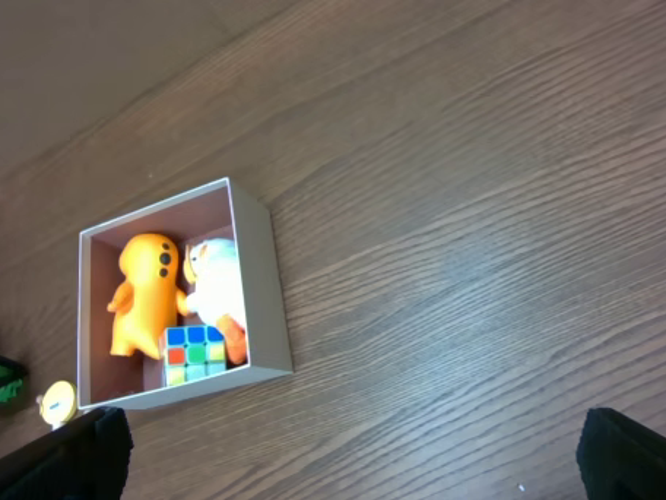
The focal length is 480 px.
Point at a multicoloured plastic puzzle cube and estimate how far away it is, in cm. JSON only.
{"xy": [193, 342], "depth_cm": 47.3}
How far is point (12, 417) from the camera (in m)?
0.598
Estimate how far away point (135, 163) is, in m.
0.656
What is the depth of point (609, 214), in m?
0.434
